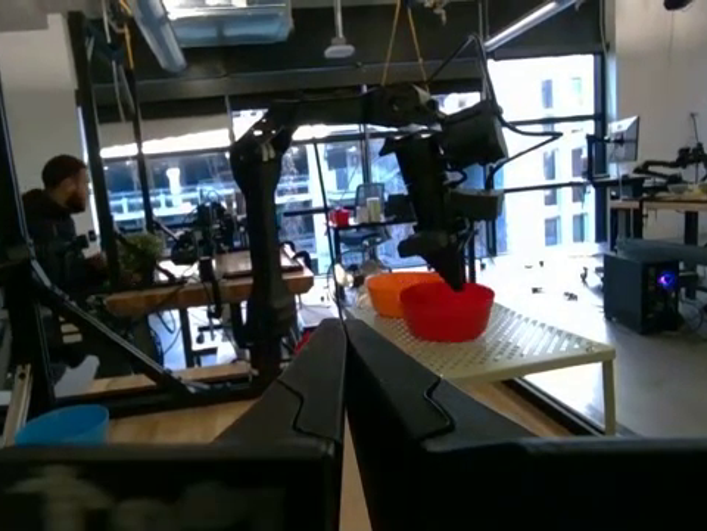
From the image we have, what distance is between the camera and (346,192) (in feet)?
15.47

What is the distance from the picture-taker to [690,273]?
12.325ft

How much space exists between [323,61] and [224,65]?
939 mm

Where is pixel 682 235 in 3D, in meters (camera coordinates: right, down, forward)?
(2.524, -0.234, 3.923)

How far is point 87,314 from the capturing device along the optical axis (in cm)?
70.9

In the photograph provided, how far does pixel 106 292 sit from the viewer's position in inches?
70.87

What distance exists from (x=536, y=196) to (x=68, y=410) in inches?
201.85

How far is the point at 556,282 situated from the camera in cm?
487.4

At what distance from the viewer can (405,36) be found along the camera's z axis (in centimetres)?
470.5

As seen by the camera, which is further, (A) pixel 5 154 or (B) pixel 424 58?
(B) pixel 424 58

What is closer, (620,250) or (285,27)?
(620,250)

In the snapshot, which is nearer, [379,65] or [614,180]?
[614,180]

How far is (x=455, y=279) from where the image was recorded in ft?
2.13

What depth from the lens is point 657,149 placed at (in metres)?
4.79

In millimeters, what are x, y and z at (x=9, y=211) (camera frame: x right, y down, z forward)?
(-508, -80, 657)

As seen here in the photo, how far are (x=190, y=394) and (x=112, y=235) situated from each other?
1377 millimetres

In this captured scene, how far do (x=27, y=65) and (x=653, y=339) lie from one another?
16.514ft
